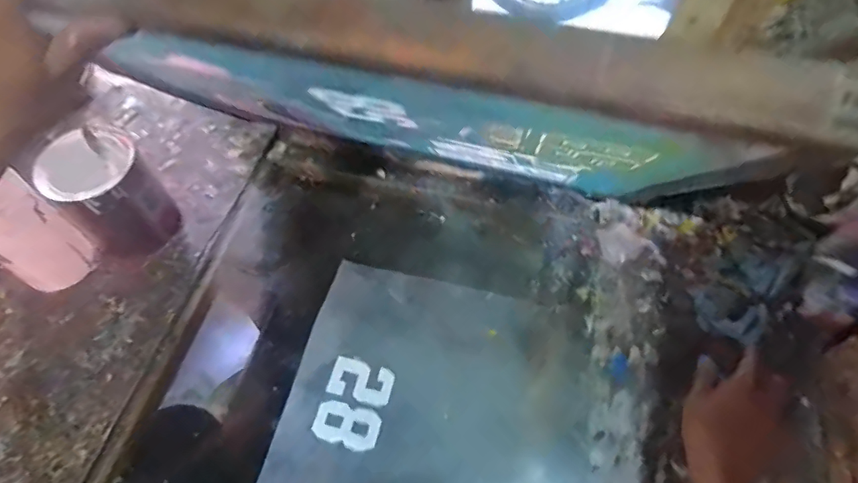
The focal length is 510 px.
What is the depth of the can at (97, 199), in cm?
65.7
